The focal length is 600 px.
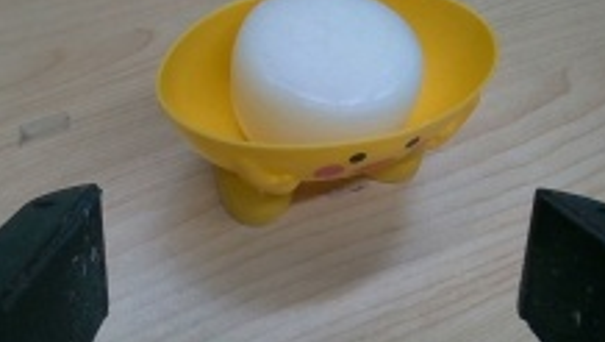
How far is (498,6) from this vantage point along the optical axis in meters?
0.334

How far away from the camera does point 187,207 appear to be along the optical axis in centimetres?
23.0

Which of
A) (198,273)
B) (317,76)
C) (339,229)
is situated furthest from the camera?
(339,229)

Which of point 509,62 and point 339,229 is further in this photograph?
point 509,62

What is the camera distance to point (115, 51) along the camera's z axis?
0.271 metres

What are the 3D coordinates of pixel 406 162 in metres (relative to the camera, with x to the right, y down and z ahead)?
(0.041, -0.003, 0.247)

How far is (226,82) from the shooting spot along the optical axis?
22.2 centimetres

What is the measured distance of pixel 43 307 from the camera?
72mm

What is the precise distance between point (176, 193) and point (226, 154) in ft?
0.173

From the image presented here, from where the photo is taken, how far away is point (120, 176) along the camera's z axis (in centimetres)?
23.3

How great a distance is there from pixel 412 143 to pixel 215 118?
69 millimetres

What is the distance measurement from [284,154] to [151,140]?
8.3 cm

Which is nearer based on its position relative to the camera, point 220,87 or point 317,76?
point 317,76

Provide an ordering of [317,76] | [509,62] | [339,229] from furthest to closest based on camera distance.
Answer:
1. [509,62]
2. [339,229]
3. [317,76]

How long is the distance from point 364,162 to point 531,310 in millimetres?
109

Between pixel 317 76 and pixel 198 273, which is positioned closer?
pixel 317 76

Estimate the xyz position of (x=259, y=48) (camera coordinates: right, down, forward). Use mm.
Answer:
(-15, -40, 199)

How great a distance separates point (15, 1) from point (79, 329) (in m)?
0.245

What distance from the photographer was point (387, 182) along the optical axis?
0.832 feet

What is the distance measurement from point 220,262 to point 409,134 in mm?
82

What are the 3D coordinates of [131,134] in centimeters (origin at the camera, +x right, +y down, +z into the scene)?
(-7.1, -1.5, 24.5)

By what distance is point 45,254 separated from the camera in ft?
0.246

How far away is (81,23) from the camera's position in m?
0.277
